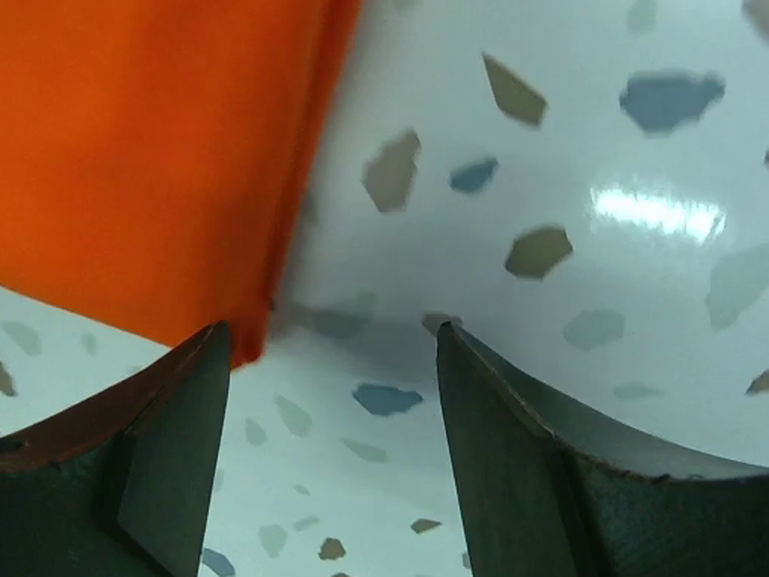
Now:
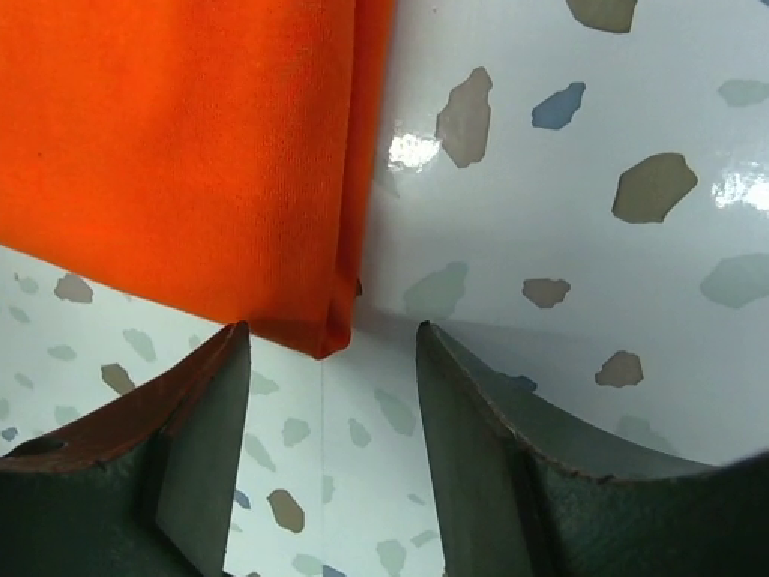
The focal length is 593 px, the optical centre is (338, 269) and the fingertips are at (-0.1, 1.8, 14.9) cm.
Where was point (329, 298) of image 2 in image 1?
[250, 311]
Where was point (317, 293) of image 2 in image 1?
[243, 305]
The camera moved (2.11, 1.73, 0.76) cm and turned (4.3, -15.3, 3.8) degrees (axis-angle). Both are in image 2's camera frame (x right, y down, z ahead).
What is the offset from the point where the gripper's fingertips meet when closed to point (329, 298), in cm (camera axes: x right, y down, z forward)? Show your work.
Same point in image 1: (250, 311)
Lens distortion: small
With the camera's turn undone = (250, 311) rotated by (-4.3, 15.3, -3.8) degrees = (414, 357)
Shift in x = 414 - 329 = 85 px
Pixels from centre = 414 - 338 = 76 px
Depth = (focal length * move right - pixels from centre * move ahead) / shift = (593 * 2.11 - 76 * 0.76) / 85 = (1251.23 - 57.76) / 85 = 1193.47 / 85 = 14.0 cm
Right of the camera = (x - centre x) * depth / focal length = (329 - 338) * 14.0 / 593 = -0.2 cm
Down from the camera = (y - centre y) * depth / focal length = (298 - 269) * 14.0 / 593 = 0.7 cm
Offset = (right, down, depth) - fingertips = (-0.2, 0.7, 14.0) - (-0.1, 1.8, 14.9) = (-0.1, -1.1, -0.9) cm
Between the fingers? maybe
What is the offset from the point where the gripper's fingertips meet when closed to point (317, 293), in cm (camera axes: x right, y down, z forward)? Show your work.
Same point in image 1: (243, 305)
Lens distortion: small
With the camera's turn undone = (243, 305) rotated by (-4.3, 15.3, -3.8) degrees = (406, 351)
Shift in x = 406 - 317 = 89 px
Pixels from centre = 406 - 338 = 68 px
Depth = (focal length * move right - pixels from centre * move ahead) / shift = (593 * 2.11 - 68 * 0.76) / 89 = (1251.23 - 51.68) / 89 = 1199.55 / 89 = 13.5 cm
Right of the camera = (x - centre x) * depth / focal length = (317 - 338) * 13.5 / 593 = -0.5 cm
Down from the camera = (y - centre y) * depth / focal length = (293 - 269) * 13.5 / 593 = 0.5 cm
Offset = (right, down, depth) - fingertips = (-0.5, 0.5, 13.5) - (-0.1, 1.8, 14.9) = (-0.4, -1.3, -1.4) cm
Between the fingers? no
